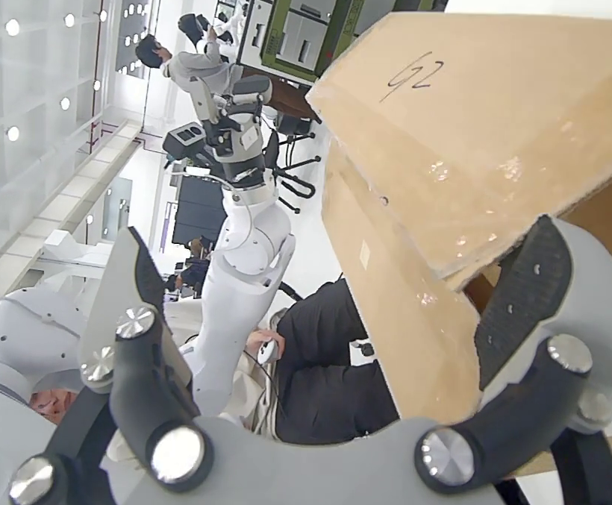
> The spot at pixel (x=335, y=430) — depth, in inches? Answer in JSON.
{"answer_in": 33.6}
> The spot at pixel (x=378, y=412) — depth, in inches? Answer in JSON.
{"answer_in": 32.3}
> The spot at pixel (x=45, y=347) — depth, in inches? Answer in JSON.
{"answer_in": 18.4}
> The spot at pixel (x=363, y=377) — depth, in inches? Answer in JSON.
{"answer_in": 33.8}
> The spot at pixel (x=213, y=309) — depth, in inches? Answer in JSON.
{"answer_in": 23.7}
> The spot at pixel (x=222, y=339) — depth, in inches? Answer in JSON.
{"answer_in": 24.3}
